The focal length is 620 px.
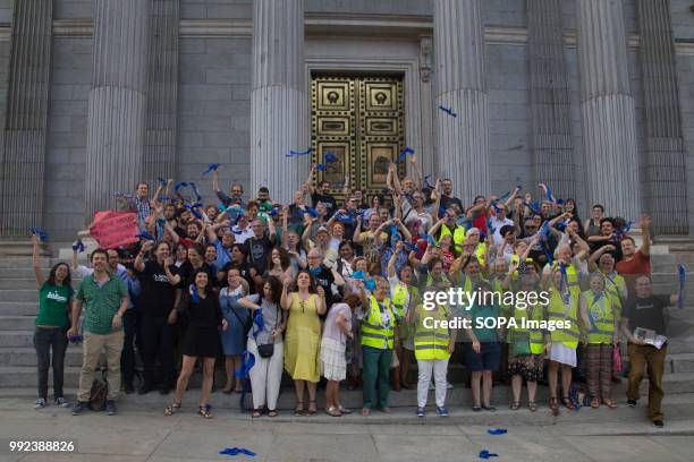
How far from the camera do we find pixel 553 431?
8211 millimetres

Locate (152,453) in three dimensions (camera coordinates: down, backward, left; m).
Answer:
(2.38, -6.59, 2.07)

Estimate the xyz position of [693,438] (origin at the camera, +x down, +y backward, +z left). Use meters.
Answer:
(2.72, -8.09, -4.53)

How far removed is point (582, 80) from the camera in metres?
14.9

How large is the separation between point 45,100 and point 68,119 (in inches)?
29.1

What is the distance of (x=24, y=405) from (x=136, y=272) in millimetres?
2259

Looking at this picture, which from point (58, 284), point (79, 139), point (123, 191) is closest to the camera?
point (58, 284)

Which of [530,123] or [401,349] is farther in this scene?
[530,123]

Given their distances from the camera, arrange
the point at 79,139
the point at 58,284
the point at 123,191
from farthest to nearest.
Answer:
the point at 79,139, the point at 123,191, the point at 58,284

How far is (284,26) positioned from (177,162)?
5979mm

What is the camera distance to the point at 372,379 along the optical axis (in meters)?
8.58

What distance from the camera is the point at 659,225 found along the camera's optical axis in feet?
58.5

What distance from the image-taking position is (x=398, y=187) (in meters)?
11.5

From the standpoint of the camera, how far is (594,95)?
14.6 meters

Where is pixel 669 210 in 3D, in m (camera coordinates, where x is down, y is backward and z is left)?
(-0.61, -17.92, -9.36)

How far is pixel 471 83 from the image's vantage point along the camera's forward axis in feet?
44.3

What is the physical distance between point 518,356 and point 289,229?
418cm

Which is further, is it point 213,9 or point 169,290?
point 213,9

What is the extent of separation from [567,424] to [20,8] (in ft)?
56.1

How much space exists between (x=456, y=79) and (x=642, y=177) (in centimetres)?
802

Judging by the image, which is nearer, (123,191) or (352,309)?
(352,309)

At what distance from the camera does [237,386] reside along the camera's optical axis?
28.9 ft

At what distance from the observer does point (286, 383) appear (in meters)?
9.24
